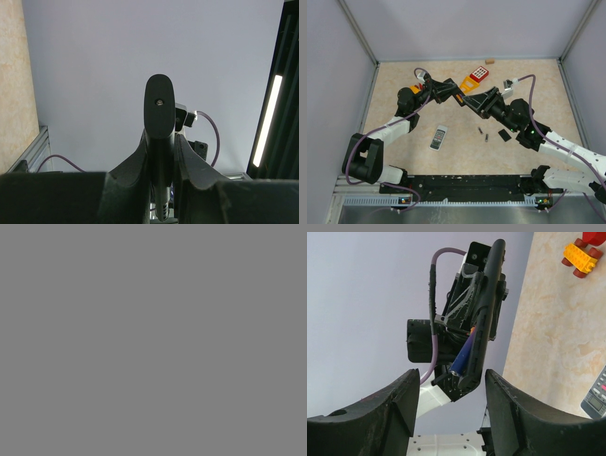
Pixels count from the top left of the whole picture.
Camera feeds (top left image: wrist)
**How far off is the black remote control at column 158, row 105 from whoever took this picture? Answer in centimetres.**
9.6

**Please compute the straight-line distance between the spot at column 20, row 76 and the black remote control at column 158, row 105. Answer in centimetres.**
64.0

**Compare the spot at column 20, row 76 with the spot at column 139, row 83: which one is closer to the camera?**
spot at column 20, row 76

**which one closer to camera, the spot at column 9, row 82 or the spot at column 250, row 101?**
spot at column 9, row 82

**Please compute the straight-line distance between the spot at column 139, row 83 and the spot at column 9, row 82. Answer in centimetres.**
41.0

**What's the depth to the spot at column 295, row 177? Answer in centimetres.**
192.9

